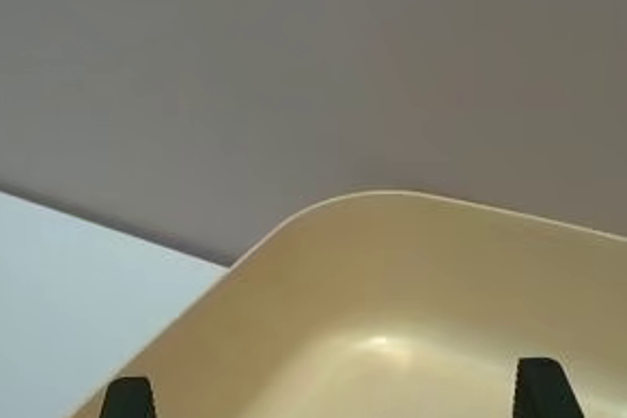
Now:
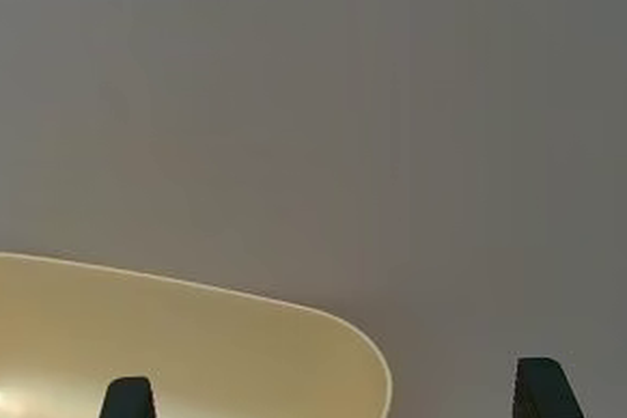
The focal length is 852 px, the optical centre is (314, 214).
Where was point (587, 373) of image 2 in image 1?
out of view
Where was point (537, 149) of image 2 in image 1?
out of view
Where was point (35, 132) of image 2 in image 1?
[462, 59]
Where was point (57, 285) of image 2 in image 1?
[463, 230]
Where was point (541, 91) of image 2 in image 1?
out of view
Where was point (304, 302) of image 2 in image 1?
out of view
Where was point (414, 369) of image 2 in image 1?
out of view
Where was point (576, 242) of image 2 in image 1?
out of view
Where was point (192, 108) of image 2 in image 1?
out of view
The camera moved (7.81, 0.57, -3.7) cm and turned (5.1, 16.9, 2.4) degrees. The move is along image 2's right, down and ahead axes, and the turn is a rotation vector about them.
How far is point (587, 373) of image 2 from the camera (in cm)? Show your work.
In image 1: out of view, so can't triangulate
Estimated depth ~ 33.7 cm
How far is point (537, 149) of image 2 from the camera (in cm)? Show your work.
In image 1: out of view, so can't triangulate
Estimated depth ~ 29.5 cm
